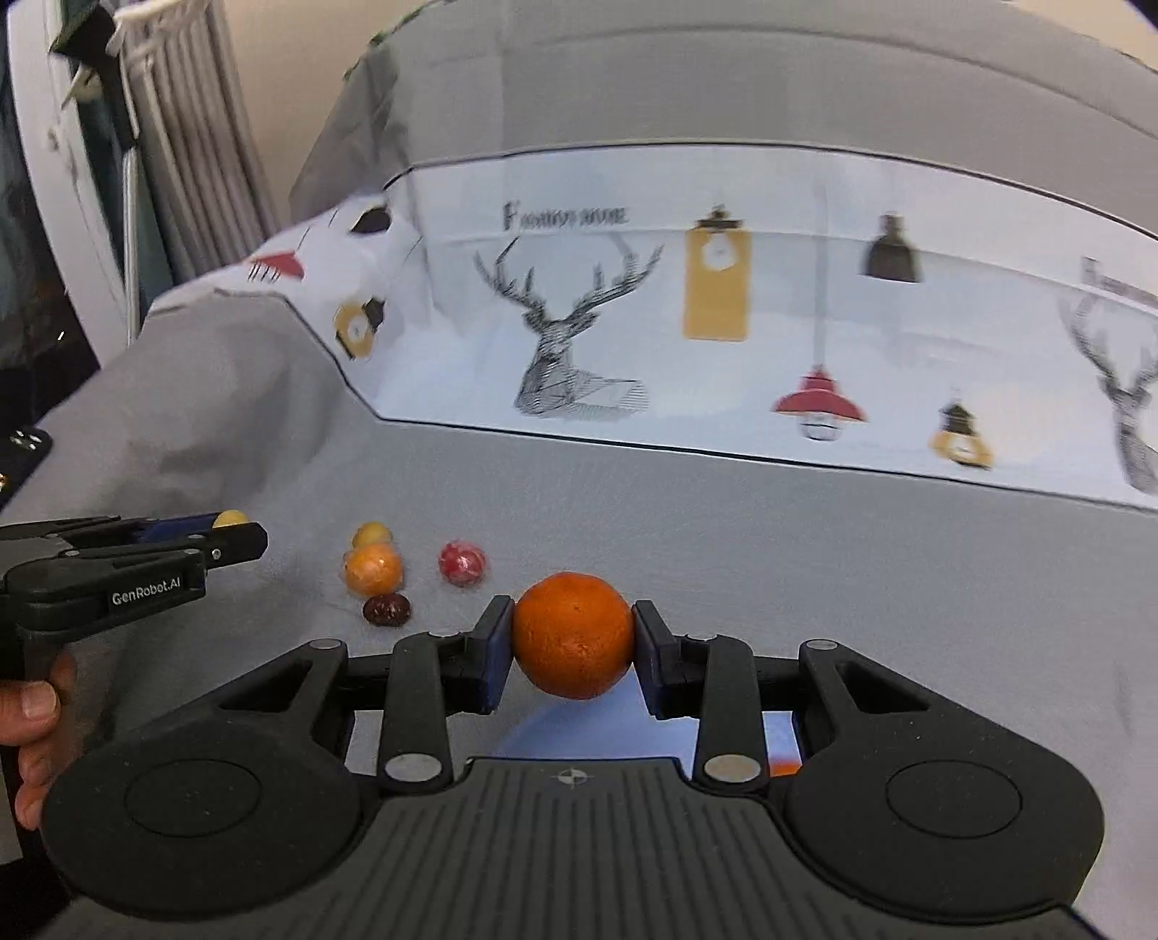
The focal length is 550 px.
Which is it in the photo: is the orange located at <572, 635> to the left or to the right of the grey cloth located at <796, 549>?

left

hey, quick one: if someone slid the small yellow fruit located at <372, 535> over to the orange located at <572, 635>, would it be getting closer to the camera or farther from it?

closer

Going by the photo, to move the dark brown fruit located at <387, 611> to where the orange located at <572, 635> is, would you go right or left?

right

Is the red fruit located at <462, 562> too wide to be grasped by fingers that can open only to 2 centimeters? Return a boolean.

True

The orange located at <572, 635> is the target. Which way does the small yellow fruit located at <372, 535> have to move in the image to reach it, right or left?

right

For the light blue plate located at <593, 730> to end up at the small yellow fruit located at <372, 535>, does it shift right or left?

left

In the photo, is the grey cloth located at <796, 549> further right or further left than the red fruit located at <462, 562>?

right

